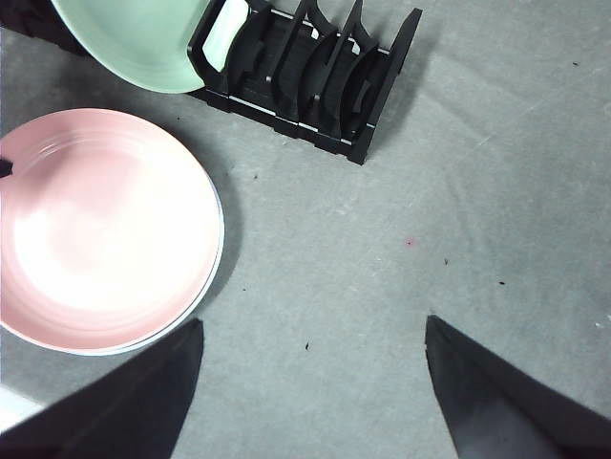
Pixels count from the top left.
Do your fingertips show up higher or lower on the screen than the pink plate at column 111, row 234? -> lower
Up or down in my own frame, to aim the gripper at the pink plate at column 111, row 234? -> down
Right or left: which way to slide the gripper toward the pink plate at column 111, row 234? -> left
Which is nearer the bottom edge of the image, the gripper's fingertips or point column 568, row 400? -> point column 568, row 400
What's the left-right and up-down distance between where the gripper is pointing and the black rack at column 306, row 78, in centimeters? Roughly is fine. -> 1 left, then 6 up
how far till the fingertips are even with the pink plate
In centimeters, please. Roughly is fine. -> 26
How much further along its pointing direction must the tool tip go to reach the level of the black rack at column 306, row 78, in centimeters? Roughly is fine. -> 33
